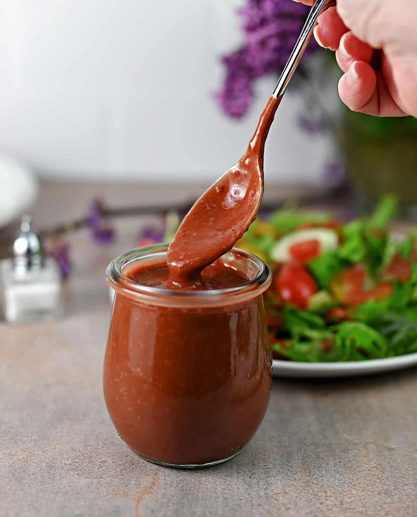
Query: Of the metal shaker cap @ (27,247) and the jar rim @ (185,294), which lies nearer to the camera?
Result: the jar rim
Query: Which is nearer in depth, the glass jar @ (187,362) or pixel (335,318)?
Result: the glass jar @ (187,362)
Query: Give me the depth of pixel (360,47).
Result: 44.8 centimeters
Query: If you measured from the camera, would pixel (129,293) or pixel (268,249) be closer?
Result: pixel (129,293)
